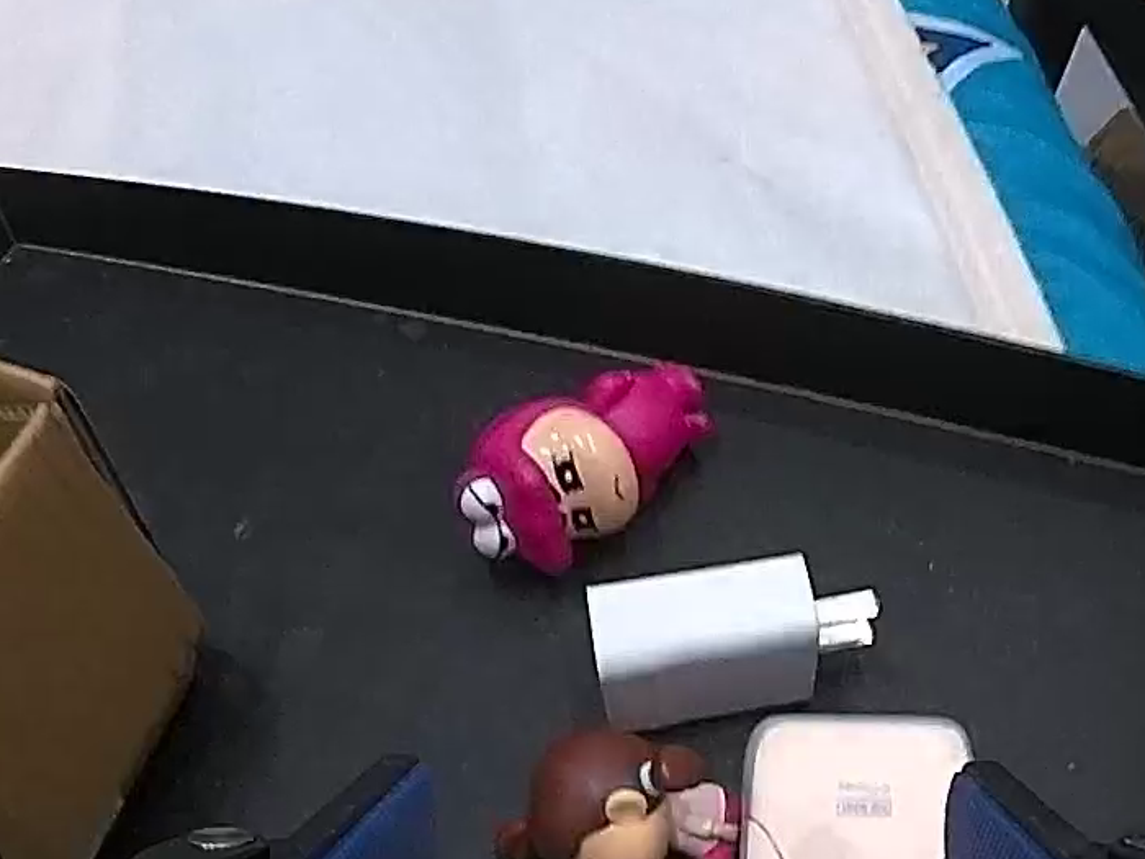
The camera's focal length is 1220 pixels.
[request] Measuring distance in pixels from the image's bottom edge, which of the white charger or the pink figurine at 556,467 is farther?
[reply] The pink figurine.
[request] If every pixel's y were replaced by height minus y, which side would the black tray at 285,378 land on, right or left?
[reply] Left.
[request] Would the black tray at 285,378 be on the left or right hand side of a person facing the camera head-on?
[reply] Right.
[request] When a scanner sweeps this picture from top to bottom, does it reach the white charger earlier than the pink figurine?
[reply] No.
